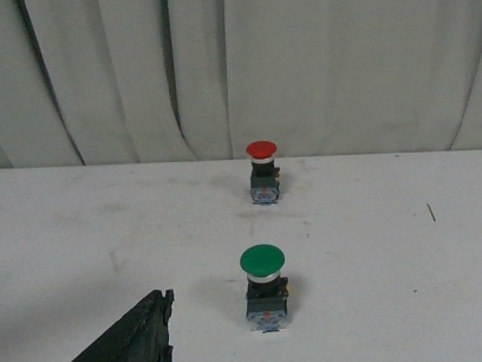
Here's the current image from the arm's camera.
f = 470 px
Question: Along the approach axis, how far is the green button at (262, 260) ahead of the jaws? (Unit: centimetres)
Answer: 23.9 cm

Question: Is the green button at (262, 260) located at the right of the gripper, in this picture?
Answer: no

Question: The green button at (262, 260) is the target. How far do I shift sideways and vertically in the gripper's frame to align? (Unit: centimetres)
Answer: 4.5 cm to the left and 18.5 cm down

